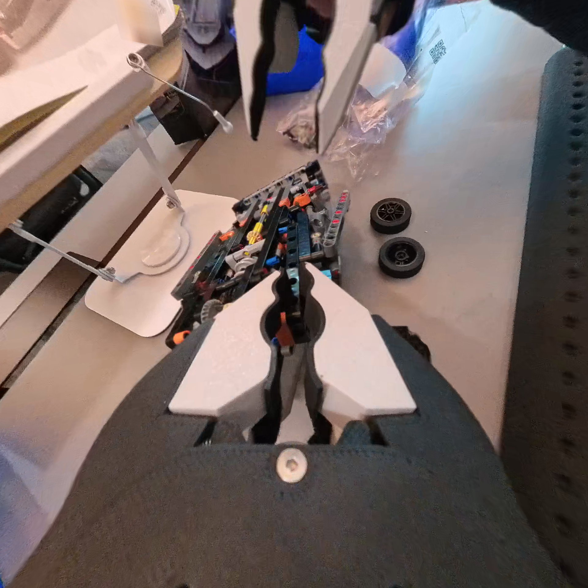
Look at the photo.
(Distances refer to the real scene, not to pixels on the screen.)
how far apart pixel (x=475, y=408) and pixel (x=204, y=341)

Approximately 21.2 cm

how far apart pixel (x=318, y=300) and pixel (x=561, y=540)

Approximately 19.7 cm

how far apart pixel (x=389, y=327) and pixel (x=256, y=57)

Approximately 17.7 cm

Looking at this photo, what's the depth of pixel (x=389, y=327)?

Approximately 9.0 cm

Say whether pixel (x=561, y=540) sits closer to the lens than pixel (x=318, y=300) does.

No

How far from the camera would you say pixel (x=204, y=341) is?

Approximately 8.3 cm

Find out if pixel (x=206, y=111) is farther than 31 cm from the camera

Yes

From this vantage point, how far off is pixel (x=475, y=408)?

Approximately 18.9 cm

